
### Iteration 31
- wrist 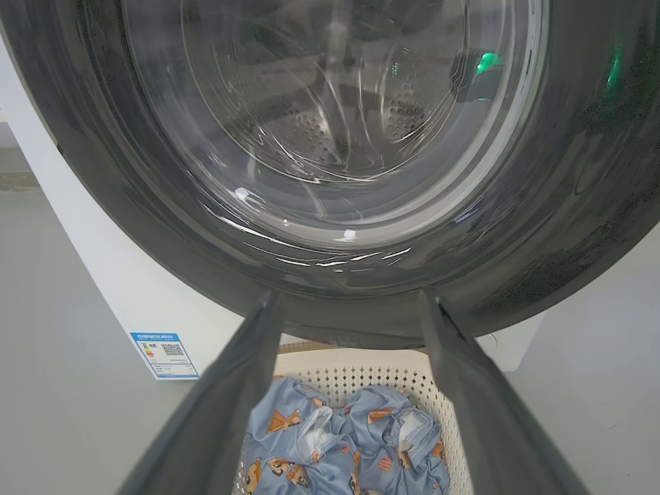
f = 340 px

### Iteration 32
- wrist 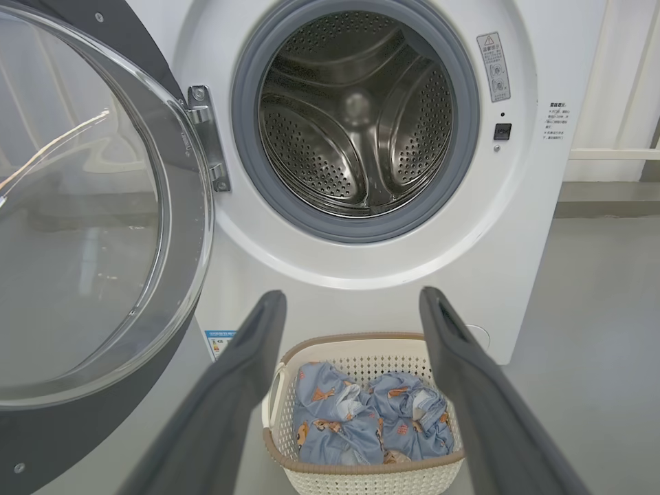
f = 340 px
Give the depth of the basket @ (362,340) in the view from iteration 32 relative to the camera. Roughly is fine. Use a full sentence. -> Relative to the camera, the basket @ (362,340) in the view from iteration 32 sits at a depth of 59 cm.
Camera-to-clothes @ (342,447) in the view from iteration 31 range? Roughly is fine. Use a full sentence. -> From where the picture was taken, the clothes @ (342,447) in the view from iteration 31 is about 41 cm away.
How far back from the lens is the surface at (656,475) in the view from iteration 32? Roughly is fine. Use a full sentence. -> The surface at (656,475) in the view from iteration 32 has a depth from the camera of 45 cm.
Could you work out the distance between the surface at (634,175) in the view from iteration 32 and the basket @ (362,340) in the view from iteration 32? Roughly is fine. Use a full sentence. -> Taking depth into account, the surface at (634,175) in the view from iteration 32 and the basket @ (362,340) in the view from iteration 32 are 159 cm apart.
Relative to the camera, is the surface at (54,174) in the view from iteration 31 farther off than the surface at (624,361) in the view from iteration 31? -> nope
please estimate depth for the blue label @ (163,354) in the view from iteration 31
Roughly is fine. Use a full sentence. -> The distance from the camera to the blue label @ (163,354) in the view from iteration 31 is 52 cm.
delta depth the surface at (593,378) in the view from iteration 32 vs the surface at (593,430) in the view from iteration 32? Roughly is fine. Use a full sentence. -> Along the optical axis, the surface at (593,378) in the view from iteration 32 lies beyond the surface at (593,430) in the view from iteration 32 by 9 cm.
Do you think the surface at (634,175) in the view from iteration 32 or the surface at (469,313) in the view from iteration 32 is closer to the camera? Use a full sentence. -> Of the surface at (634,175) in the view from iteration 32 and the surface at (469,313) in the view from iteration 32, the one in front from the camera's view is the surface at (469,313) in the view from iteration 32.
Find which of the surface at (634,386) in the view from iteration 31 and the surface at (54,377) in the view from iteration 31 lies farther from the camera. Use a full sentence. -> Out of the surface at (634,386) in the view from iteration 31 and the surface at (54,377) in the view from iteration 31, the one further from the camera is the surface at (54,377) in the view from iteration 31.
